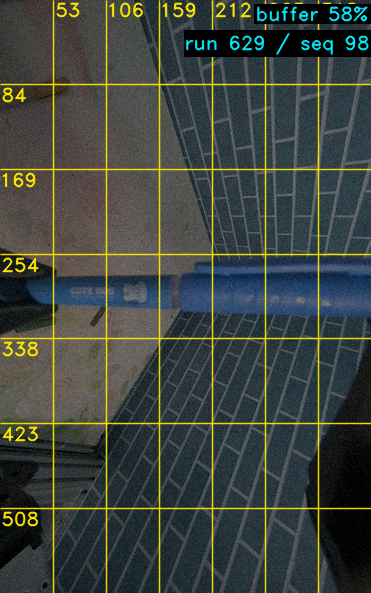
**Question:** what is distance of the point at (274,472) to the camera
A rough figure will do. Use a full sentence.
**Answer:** Measured from the camera, the point at (274,472) is 448 millimeters away.

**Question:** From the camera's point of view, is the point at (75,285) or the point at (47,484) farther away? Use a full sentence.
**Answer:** From the camera's viewpoint, the farther of the point at (47,484) and the point at (75,285) is the point at (47,484).

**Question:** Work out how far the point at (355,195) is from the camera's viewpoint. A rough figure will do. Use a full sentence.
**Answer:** The point at (355,195) is at a depth of 451 millimeters.

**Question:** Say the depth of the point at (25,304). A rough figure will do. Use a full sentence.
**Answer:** In this image, the depth of the point at (25,304) is roughly 74 millimeters.

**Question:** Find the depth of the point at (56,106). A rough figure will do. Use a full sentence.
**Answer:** The point at (56,106) sits 321 millimeters from the camera.

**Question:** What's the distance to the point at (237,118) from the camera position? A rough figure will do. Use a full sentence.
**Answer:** The camera is separated from the point at (237,118) by 446 millimeters.

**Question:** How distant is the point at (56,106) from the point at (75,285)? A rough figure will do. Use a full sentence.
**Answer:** In the real scene, the point at (75,285) and the point at (56,106) are separated by 397 millimeters, point to point.

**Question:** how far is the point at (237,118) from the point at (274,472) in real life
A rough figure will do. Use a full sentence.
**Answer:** Measured in 3D, the distance from the point at (274,472) to the point at (237,118) is 763 millimeters.

